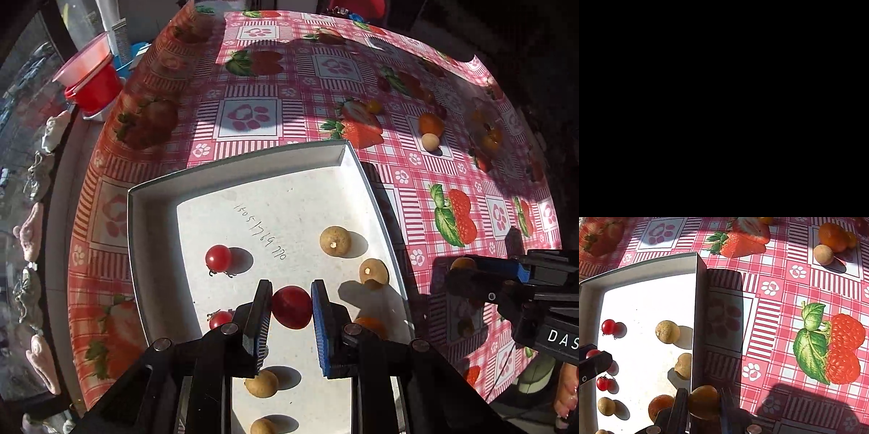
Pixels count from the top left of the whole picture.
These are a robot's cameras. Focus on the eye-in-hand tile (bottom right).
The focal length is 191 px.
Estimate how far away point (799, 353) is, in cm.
17.6
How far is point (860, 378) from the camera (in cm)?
14.9
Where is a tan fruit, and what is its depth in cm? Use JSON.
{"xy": [823, 255], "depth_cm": 15.7}
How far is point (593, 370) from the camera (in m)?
0.15
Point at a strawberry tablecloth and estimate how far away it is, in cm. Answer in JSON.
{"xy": [769, 308], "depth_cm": 19.2}
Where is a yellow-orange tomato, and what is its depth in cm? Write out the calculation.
Position in the image: (704, 402)
Opposite edges: (704, 385), (704, 420)
Size in the image = 420 - 385 = 35 px
Physical size: about 2.1 cm
Depth = focal length * physical size / size in the image = 191 * 2.1 / 35 = 11.5 cm
